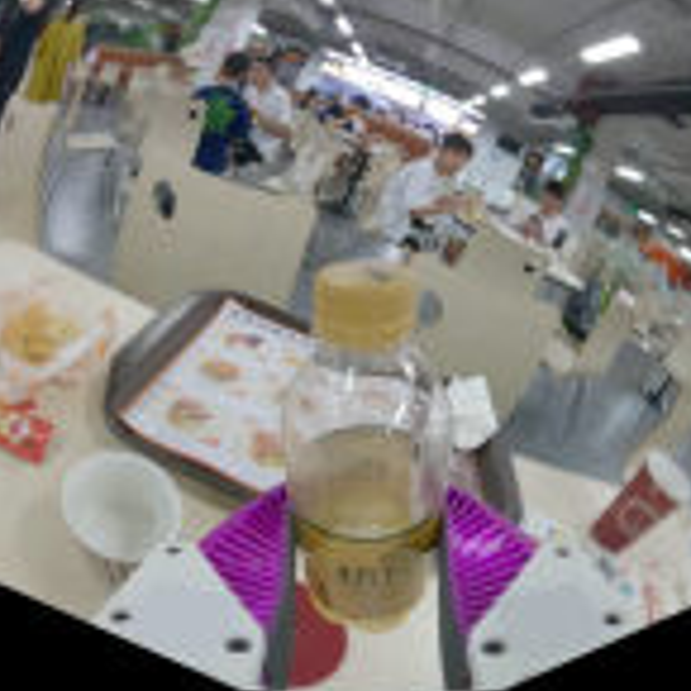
How far is the small white bowl seen at (121, 512) from me, looking through this camera (m)?
Answer: Looks like 0.25 m.
From where the camera sits, does the spot at (397, 288) lie nearer than the spot at (459, 107)?
Answer: yes
Is the spot at (531, 150) more remote from the camera than the spot at (154, 21)?
Answer: yes
Looking at this photo, is the spot at (502, 617) farther from the camera than the spot at (150, 30)?
Answer: no
Calculate the distance from the spot at (502, 617) to the small white bowl seen at (121, 512). (Unit: m)
Answer: Looks like 0.27 m.
Please tell me the depth of the spot at (383, 92) as seen from the camera. (Unit: m)
Answer: The camera is 6.27 m from the spot at (383, 92).
If you measured straight from the spot at (383, 92) to the spot at (154, 21) with a ruler, what would you get (m)?
Answer: Looks like 4.31 m.
